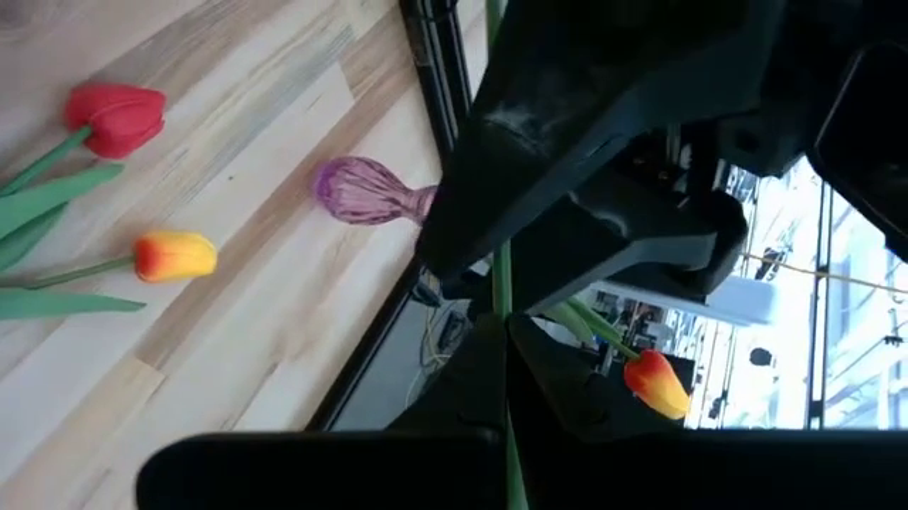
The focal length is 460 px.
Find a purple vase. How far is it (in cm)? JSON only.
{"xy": [361, 190], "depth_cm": 38.6}
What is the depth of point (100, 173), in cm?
24.1
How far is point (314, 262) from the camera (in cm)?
42.8
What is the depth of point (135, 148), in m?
0.244
